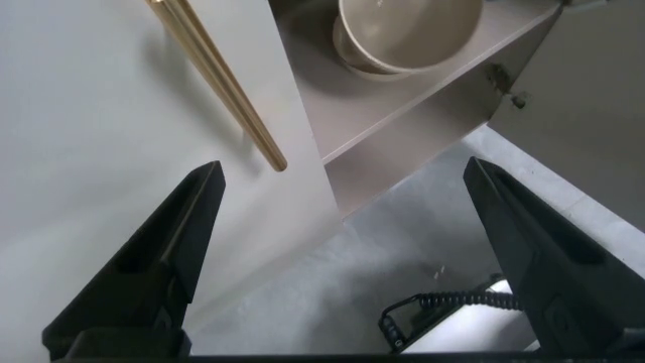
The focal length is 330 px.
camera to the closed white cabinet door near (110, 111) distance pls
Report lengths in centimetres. 16.1 cm
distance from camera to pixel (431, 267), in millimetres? 741 mm
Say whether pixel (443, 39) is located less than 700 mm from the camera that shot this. yes
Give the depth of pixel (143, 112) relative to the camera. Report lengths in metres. 0.173 m
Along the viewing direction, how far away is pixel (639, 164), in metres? 0.517 m
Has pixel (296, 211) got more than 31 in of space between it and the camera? no
